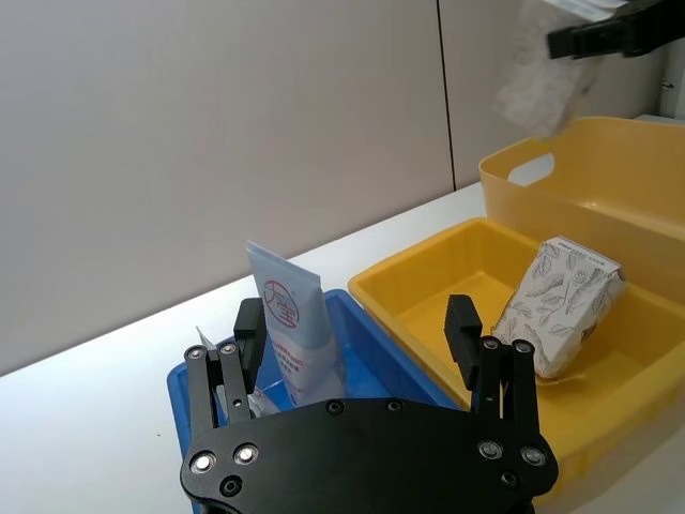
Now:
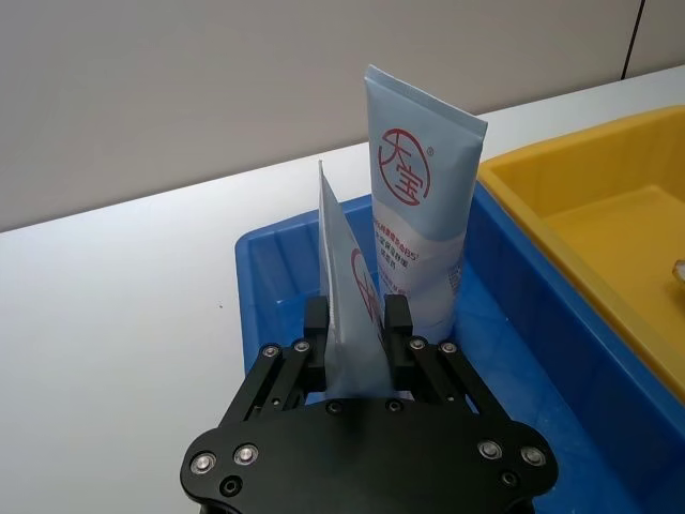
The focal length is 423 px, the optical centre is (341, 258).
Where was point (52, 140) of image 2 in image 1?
out of view
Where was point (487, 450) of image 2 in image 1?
on the gripper
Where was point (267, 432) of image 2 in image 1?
on the gripper
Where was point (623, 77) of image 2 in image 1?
[455, 189]
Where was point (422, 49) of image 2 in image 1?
[300, 192]
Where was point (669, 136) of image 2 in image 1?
[477, 238]
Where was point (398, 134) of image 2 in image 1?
[273, 283]
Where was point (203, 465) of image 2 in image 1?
on the gripper
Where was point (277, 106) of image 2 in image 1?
[189, 251]
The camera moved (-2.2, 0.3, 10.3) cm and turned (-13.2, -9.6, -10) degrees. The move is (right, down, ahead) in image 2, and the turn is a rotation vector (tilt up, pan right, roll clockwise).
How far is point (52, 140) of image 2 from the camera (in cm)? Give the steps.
Same point in image 1: out of view, so can't triangulate
Estimated depth ≈ 46.3 cm
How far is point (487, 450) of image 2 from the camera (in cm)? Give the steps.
Same point in image 1: it moves with the camera, so can't triangulate
Estimated depth ≈ 10.3 cm
